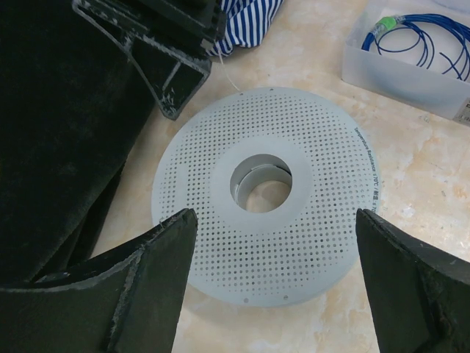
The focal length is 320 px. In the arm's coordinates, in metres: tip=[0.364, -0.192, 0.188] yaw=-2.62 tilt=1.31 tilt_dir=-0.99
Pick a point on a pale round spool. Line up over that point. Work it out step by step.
Pale round spool: at (273, 134)
Spot straight below the gripper: (306, 258)
Error right in the picture ≈ -0.025 m
Error up in the picture ≈ 0.110 m
Picture right, in the arm's axes = (cos(yaw), sin(yaw)) = (cos(-2.62), sin(-2.62)) = (-0.867, -0.498)
Picture up, in the arm's axes = (-sin(yaw), cos(yaw)) = (0.498, -0.867)
Move = error right × picture right + error up × picture up = -0.025 × (-0.867, -0.498) + 0.110 × (0.498, -0.867) = (0.076, -0.083) m
Target = tip + move = (0.364, -0.192) + (0.076, -0.083) = (0.440, -0.275) m
Length of the move = √(0.076² + (-0.083)²) = 0.113 m
Lined up before moving (within 0.02 m)? 0.113 ≥ 0.02, so no
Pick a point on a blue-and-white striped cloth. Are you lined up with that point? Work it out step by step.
Blue-and-white striped cloth: at (251, 14)
Spot straight below the gripper: (306, 258)
Error right in the picture ≈ -0.062 m
Error up in the picture ≈ 0.312 m
Picture right, in the arm's axes = (cos(yaw), sin(yaw)) = (cos(-2.62), sin(-2.62)) = (-0.867, -0.498)
Picture up, in the arm's axes = (-sin(yaw), cos(yaw)) = (0.498, -0.867)
Move = error right × picture right + error up × picture up = -0.062 × (-0.867, -0.498) + 0.312 × (0.498, -0.867) = (0.209, -0.240) m
Target = tip + move = (0.364, -0.192) + (0.209, -0.240) = (0.573, -0.432) m
Length of the move = √(0.209² + (-0.240)²) = 0.318 m
Lined up (within 0.02 m)? 0.318 ≥ 0.02, so no
